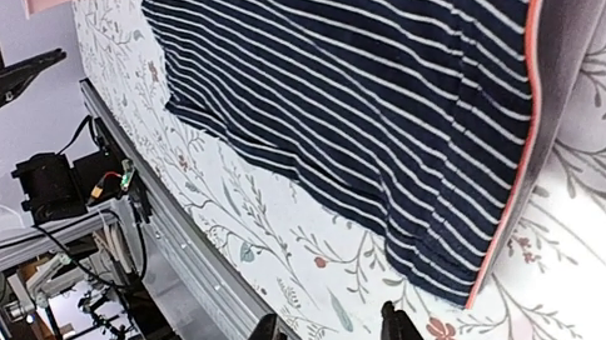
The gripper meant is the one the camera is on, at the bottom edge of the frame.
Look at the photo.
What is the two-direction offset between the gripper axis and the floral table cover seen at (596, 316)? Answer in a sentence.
Aiming the tool tip at the floral table cover without moving forward requires 81 mm to the right and 14 mm down.
